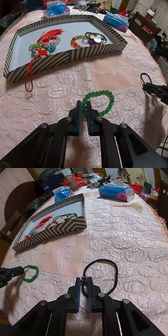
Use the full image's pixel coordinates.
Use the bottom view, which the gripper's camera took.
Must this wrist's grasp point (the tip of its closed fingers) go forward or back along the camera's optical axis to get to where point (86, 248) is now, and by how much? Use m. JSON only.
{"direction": "forward", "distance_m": 0.035}

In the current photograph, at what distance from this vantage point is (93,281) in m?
0.120

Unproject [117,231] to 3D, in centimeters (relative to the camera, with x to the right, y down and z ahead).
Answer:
(7.4, -4.7, 16.1)

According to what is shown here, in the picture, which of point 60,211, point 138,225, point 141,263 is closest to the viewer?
point 141,263

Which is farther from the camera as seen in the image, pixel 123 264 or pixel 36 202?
pixel 36 202

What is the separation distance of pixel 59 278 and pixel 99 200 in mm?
316

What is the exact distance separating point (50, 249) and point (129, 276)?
185mm

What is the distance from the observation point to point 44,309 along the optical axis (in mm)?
48

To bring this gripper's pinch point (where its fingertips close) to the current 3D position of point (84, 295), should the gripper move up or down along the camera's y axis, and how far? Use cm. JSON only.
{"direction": "down", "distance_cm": 1.8}

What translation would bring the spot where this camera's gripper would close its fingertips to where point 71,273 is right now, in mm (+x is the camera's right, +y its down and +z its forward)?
(-21, -10, 14)

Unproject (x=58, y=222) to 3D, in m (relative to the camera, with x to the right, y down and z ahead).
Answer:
(-0.079, -0.093, 0.229)

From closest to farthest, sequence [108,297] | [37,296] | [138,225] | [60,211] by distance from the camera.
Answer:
[108,297] → [37,296] → [138,225] → [60,211]

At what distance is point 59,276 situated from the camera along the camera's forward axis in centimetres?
14.3

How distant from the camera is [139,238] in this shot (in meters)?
0.135

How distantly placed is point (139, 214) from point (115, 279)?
20.5 cm

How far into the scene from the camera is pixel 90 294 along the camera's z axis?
0.078 m

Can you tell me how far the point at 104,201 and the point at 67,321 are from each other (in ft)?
1.210

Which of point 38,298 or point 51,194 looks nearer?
point 38,298

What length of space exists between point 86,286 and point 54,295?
6.3cm

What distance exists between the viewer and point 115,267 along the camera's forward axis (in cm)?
12.2

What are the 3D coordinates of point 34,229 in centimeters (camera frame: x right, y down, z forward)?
(-21.3, -10.4, 28.8)

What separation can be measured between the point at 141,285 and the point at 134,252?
0.196 ft

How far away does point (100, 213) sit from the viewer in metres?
0.215

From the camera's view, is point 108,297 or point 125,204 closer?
point 108,297

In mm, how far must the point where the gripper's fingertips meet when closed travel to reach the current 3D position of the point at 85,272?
17

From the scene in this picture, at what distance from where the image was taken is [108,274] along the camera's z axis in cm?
11.9

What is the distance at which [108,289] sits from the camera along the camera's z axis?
10.6cm
